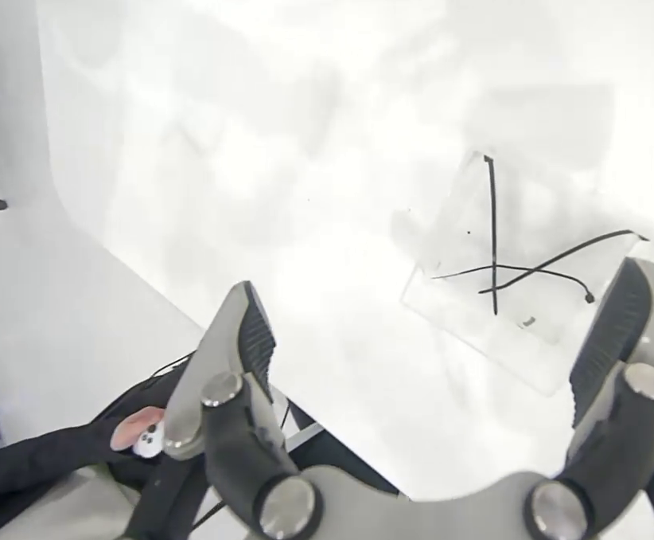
Depth-wise, point column 420, row 310 or point column 184, row 336: which comes first?
Point column 420, row 310
How far away does point column 244, row 217 sit from the point where this was shot?
Around 295 mm
Say the depth of point column 313, row 177.
Around 242 mm
Can you tell how much farther the camera is from point column 200, row 207 than from point column 277, row 100?
Around 83 mm
I'm wondering how far point column 184, row 336 is from point column 200, row 207.
Around 1744 mm
How far from the camera would you say point column 532, row 413 is?
Around 199 mm
how far away is point column 420, row 310 from point column 532, row 413
Around 97 mm
Compute the norm of the vector from point column 244, row 217 to point column 277, row 100.
Around 92 mm
